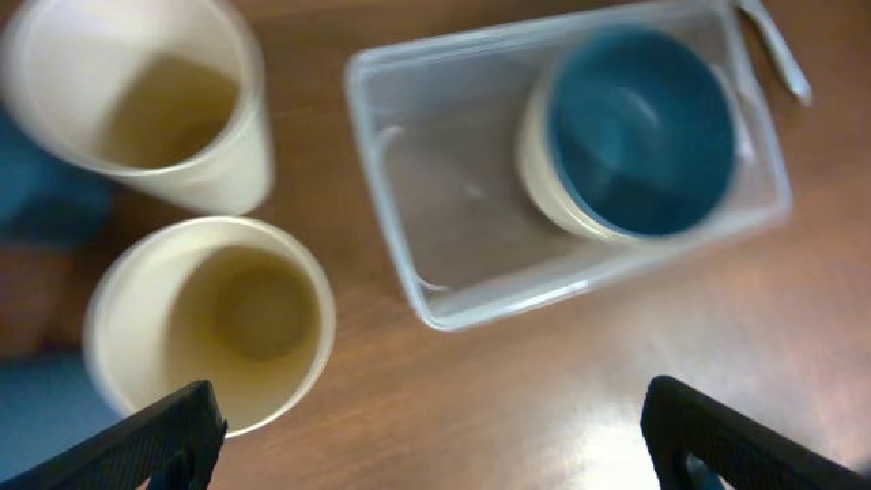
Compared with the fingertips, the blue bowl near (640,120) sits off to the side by 18.6 centimeters to the right.
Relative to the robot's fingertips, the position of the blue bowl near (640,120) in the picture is higher.
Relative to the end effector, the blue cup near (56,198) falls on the left.
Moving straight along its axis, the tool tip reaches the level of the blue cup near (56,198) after 17.7 centimeters.
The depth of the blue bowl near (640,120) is 40.1 centimeters.
